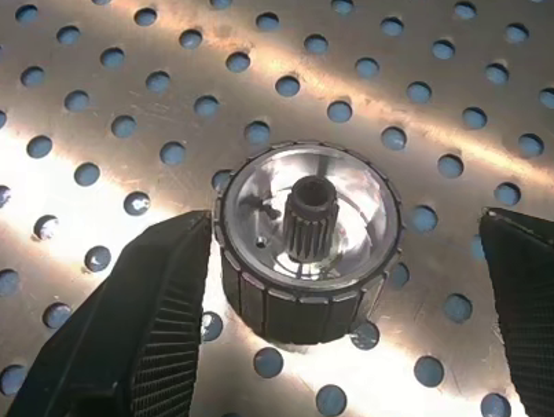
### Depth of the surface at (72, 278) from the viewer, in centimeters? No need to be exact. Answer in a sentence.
Measured from the camera, the surface at (72, 278) is 15 cm away.

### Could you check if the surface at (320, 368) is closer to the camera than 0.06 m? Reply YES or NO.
NO

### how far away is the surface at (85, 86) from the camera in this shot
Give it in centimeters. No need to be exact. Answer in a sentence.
In camera coordinates, the surface at (85, 86) has a depth of 17 cm.

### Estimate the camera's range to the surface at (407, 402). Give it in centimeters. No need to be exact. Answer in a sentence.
The z-distance from the camera to the surface at (407, 402) is 14 cm.

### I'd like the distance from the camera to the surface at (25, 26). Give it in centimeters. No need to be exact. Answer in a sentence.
The surface at (25, 26) is at a depth of 18 cm.

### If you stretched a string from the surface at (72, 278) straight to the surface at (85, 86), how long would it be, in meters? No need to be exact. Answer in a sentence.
The 3D distance between the surface at (72, 278) and the surface at (85, 86) comes to 0.06 m.

